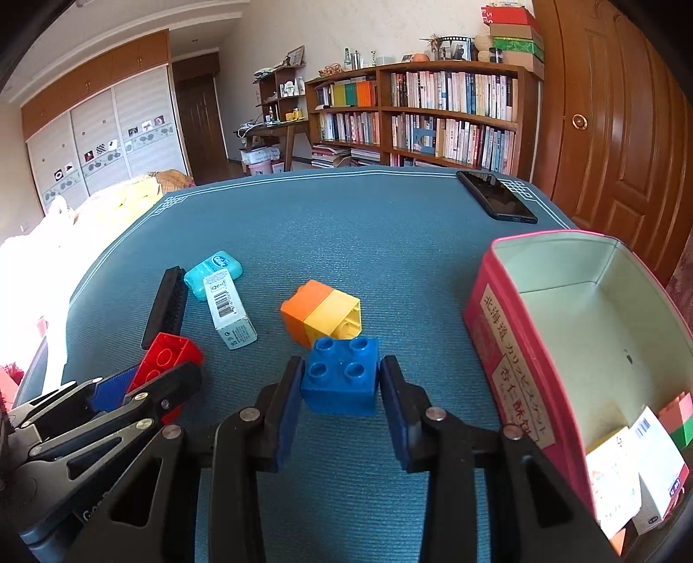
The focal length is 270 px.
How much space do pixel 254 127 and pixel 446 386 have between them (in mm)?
2686

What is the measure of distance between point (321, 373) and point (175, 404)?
7.5 cm

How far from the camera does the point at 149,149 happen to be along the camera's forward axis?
2.328m

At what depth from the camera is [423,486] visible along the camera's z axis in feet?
0.337

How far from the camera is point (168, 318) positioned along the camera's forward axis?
0.568ft

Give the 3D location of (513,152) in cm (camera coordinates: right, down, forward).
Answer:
(69.9, -58.6, 79.7)

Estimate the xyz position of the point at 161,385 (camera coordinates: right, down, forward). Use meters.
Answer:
(-0.086, 0.042, 0.101)

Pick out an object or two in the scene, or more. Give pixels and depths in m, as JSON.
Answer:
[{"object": "blue plastic four-stud brick", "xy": [340, 376], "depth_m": 0.104}]

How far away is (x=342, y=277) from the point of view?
219 mm

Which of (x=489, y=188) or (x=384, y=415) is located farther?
(x=489, y=188)

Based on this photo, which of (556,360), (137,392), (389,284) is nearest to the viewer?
(137,392)

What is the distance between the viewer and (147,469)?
0.046m

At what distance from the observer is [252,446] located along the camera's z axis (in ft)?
0.207

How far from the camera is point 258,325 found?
0.621 feet

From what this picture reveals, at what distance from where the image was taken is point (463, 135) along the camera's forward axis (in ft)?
3.211

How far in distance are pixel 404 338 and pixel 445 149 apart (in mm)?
1278

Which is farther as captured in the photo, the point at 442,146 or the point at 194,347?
the point at 442,146

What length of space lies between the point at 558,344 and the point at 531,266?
0.198ft
